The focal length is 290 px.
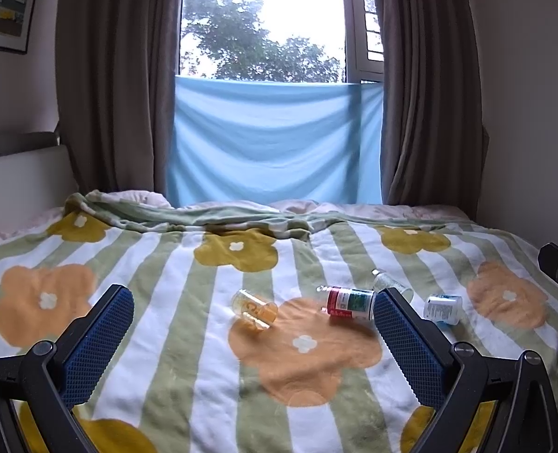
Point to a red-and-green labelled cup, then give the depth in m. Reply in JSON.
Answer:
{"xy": [348, 303], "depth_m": 0.540}

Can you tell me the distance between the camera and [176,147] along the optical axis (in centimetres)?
129.3

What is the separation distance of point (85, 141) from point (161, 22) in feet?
2.096

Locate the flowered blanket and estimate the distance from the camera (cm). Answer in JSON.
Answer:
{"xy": [171, 386], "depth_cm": 36.9}

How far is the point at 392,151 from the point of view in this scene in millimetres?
1258

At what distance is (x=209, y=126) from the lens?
1.282 meters

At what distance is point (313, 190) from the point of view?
1435mm

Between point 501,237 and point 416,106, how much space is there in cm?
70.7

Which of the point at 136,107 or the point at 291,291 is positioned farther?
the point at 136,107

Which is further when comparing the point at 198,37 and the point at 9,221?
the point at 198,37

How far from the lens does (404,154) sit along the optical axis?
121.4 cm

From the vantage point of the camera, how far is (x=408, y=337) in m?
0.089

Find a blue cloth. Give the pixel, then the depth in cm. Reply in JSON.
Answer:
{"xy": [274, 140], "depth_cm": 133.9}

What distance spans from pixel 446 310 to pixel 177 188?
1.266 meters

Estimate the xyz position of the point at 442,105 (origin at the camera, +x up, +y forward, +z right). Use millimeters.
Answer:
(576, 1159, 826)

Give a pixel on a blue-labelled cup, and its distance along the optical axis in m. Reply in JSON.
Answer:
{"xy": [443, 308], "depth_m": 0.496}

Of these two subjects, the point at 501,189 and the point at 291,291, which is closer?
the point at 291,291

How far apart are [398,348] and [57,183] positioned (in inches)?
52.12

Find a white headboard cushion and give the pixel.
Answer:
(6, 184)

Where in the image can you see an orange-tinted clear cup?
(255, 311)

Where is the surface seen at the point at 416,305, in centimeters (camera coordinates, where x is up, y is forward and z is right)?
(-18.7, 59.7, 32.1)

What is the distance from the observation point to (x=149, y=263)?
0.698 metres

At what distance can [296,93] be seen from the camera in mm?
1280
